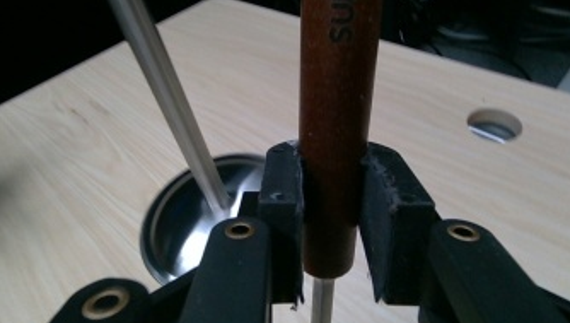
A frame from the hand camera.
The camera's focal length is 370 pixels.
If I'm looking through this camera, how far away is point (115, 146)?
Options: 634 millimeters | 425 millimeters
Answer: 425 millimeters
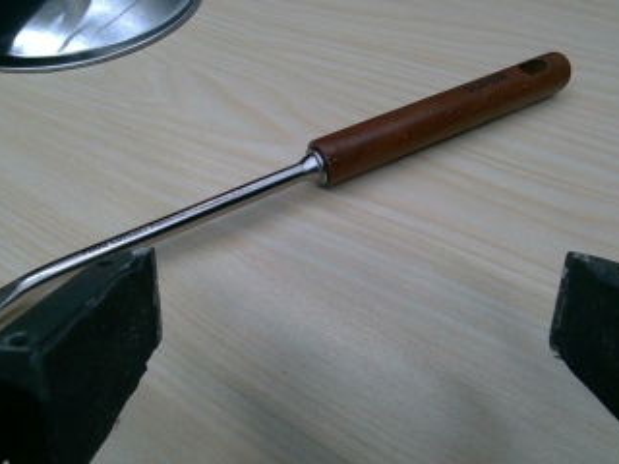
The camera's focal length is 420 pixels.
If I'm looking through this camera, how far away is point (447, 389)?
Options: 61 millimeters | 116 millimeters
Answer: 116 millimeters
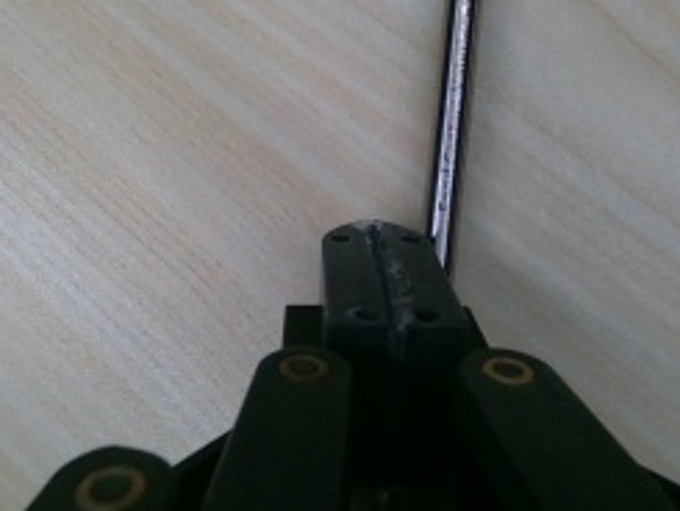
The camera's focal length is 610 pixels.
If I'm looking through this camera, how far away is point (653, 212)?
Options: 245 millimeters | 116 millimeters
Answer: 116 millimeters
